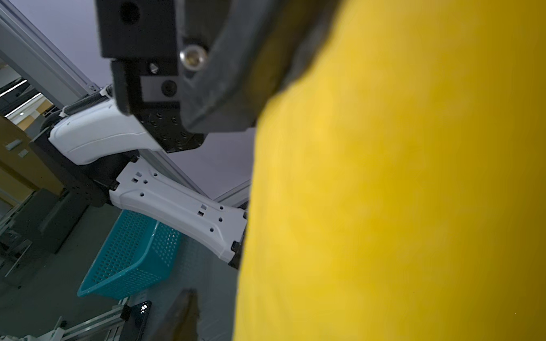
What's the range from the camera to pixel [166, 256]?
67.7 cm
What's the range from the camera to pixel [126, 84]?
9.8 cm
What's the range from the camera to pixel [91, 122]?
27.7 cm
What's the range from the camera to pixel [190, 206]?
39.0 cm
What's the range from the camera to pixel [65, 127]?
29.6 cm
What's the range from the camera to pixel [91, 77]?
56.4 cm
Estimate the camera's range to pixel [165, 209].
37.8 cm
How far would I have to move to get from pixel [126, 84] to pixel [91, 77] in a straight line?
60.9 cm
